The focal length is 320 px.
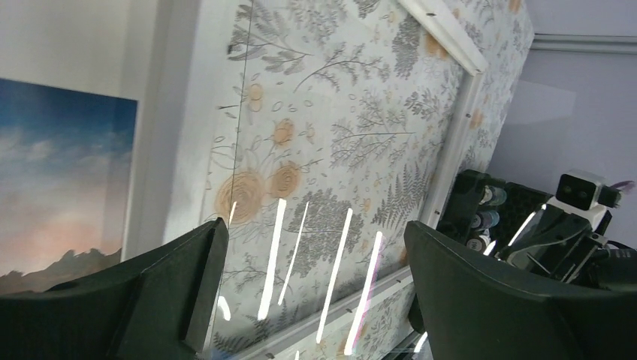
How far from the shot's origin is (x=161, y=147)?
151mm

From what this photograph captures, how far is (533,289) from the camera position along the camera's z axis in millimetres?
68

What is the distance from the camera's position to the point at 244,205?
0.743 ft

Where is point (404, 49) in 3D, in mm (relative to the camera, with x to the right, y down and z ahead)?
(84, -135, 322)

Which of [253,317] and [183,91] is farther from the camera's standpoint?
[253,317]

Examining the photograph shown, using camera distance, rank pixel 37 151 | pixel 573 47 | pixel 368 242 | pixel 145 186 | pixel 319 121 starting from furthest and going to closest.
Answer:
pixel 573 47
pixel 368 242
pixel 319 121
pixel 145 186
pixel 37 151

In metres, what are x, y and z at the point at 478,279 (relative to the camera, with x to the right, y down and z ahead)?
(0.040, 0.024, 0.081)

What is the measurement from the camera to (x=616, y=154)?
68.8cm

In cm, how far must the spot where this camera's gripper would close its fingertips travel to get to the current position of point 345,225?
19.9

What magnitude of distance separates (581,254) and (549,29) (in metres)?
0.57

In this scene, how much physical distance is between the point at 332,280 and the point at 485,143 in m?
0.52

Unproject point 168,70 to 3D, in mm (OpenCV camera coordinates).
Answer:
(-71, -53, 150)

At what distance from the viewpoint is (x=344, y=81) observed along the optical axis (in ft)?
0.88

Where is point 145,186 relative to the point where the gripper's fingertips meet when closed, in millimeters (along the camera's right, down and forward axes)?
(-85, -17, 10)

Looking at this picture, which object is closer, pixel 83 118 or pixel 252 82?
pixel 83 118

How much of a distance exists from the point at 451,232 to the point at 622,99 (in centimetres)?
49.5

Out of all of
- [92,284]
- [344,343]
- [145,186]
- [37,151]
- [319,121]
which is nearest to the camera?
[92,284]

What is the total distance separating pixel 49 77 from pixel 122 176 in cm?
5.0

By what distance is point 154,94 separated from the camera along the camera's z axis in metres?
0.15

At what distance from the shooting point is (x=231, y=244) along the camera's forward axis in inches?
9.02

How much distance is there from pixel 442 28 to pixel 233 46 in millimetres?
230

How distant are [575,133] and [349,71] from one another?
2.374 feet

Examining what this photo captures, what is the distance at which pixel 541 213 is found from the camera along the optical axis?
1.332 feet

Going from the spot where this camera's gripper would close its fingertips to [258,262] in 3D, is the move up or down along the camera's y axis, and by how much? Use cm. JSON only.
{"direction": "down", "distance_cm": 4.4}

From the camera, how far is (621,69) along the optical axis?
2.229 feet

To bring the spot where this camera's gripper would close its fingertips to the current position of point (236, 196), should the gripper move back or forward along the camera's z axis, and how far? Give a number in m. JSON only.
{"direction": "forward", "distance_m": 0.069}
